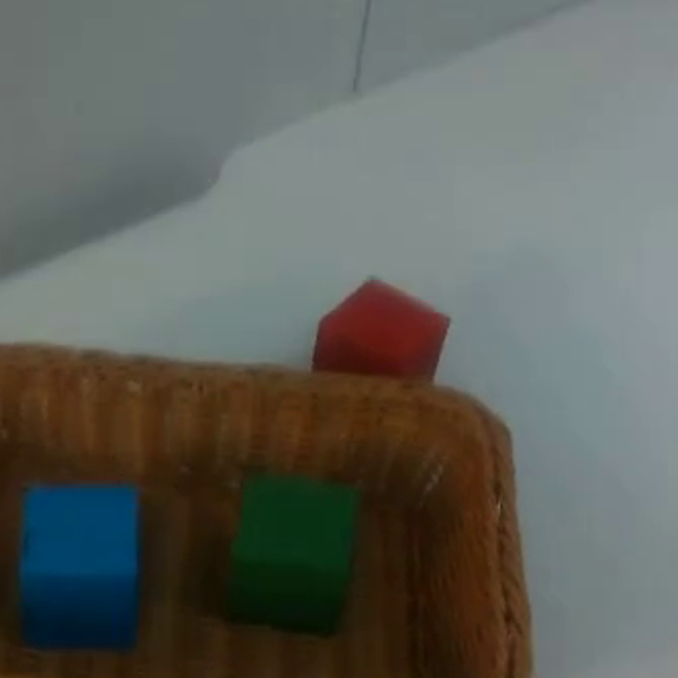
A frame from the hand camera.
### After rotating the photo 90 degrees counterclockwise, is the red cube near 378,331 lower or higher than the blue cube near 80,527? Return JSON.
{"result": "higher"}

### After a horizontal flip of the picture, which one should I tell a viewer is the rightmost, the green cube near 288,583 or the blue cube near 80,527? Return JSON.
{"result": "the blue cube"}

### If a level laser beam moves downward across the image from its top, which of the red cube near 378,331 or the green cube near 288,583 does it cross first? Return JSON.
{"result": "the red cube"}

